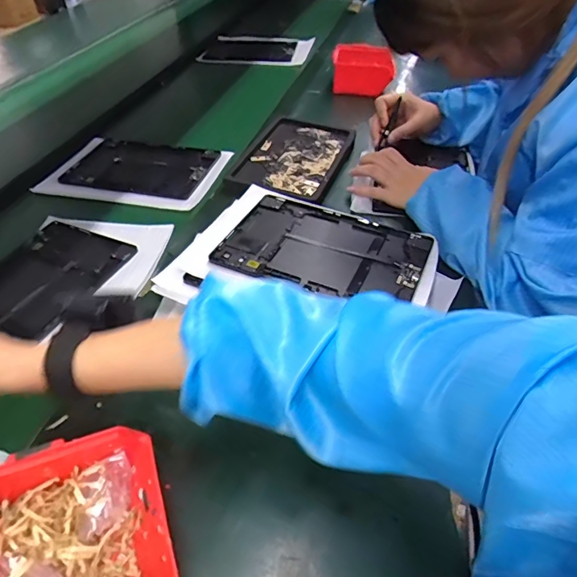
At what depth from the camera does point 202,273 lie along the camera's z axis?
20.44 inches

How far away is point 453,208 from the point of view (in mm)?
581

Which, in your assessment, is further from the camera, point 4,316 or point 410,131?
point 410,131

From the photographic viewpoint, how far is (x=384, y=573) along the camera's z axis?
0.343m

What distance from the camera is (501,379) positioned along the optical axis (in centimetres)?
21.1

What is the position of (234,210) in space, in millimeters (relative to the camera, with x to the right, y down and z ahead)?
(-74, -107, 618)

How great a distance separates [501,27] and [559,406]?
1.857ft

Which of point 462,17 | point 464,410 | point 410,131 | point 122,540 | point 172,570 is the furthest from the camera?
point 410,131

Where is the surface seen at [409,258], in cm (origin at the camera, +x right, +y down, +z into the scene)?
(14.5, -3.6, 54.1)

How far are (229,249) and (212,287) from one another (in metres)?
0.228

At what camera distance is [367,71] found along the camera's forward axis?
0.946 m

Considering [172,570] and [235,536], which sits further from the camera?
[235,536]

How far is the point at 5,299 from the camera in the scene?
0.551 meters

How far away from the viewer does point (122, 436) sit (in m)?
0.358

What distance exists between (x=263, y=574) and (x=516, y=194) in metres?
0.505

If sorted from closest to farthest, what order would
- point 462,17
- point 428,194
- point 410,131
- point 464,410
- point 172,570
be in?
point 464,410 < point 172,570 < point 462,17 < point 428,194 < point 410,131

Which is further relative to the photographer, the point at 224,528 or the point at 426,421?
the point at 224,528

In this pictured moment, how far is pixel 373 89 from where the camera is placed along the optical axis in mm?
976

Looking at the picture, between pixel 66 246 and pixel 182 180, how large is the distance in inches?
8.39

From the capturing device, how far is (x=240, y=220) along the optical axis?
0.596m

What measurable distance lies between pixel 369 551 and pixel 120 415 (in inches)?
9.92

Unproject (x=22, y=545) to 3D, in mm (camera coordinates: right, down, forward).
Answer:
(-192, 186, 327)

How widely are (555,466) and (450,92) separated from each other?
2.542 ft
